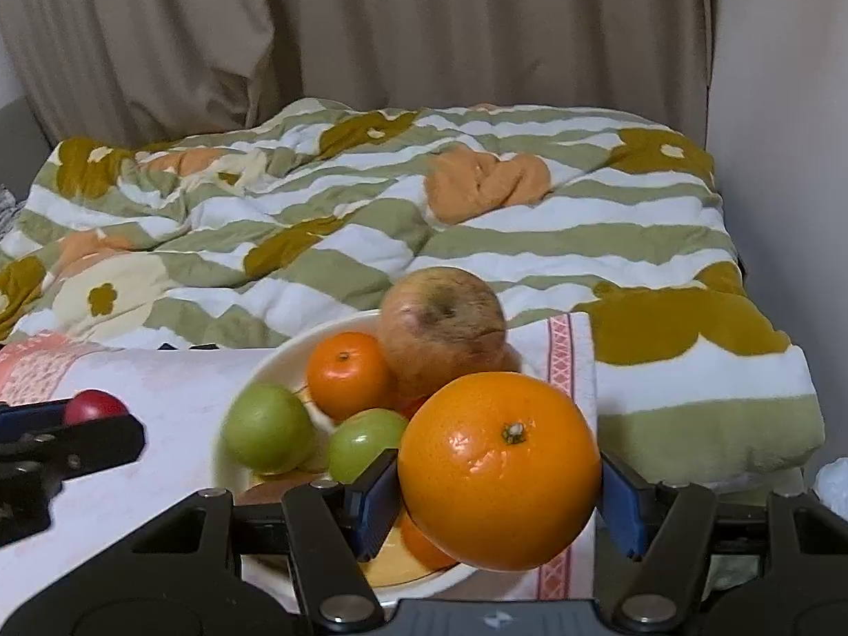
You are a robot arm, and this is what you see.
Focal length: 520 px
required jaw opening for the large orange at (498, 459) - 0.05 m
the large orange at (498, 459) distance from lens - 0.11 m
